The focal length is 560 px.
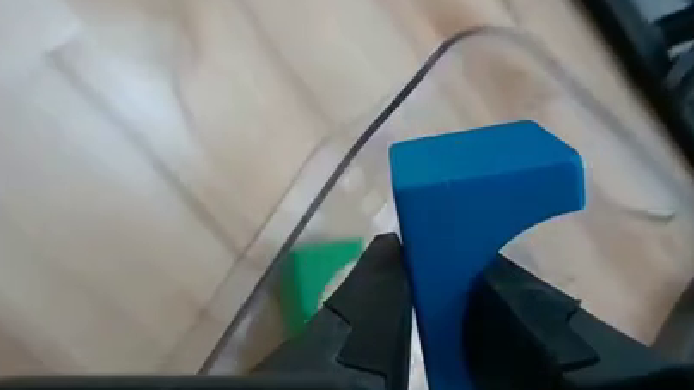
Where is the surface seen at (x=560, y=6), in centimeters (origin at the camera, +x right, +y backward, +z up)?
(12.8, -31.7, 11.3)

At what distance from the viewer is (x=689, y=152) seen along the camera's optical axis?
1.125 ft

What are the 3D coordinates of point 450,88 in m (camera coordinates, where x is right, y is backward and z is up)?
(0.054, -0.285, 0.056)

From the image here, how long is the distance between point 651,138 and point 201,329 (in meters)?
0.290

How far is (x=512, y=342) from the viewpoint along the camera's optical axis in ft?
0.229

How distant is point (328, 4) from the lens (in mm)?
261

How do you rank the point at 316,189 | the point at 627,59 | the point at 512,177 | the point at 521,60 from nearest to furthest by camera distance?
the point at 512,177 → the point at 316,189 → the point at 521,60 → the point at 627,59

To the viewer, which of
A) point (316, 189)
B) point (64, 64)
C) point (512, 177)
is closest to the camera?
point (512, 177)

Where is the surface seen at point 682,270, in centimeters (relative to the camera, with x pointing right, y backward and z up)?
(21.6, -34.5, -4.9)

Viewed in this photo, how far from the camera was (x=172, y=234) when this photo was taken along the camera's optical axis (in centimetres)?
23.1

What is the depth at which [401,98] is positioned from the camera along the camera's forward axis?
27.4 cm

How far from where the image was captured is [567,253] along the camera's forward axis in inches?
12.16

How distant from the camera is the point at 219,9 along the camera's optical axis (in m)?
0.242

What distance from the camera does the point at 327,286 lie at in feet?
0.732

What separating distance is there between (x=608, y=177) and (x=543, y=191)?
0.270 metres

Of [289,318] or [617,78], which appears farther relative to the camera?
[617,78]

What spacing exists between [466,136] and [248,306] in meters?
0.160

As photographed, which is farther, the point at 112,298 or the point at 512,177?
the point at 112,298

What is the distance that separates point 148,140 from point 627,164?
272mm

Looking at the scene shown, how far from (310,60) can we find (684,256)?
0.271 metres

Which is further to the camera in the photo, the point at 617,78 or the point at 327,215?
the point at 617,78

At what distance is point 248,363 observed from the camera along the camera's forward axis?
0.782ft

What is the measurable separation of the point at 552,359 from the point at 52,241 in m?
0.203
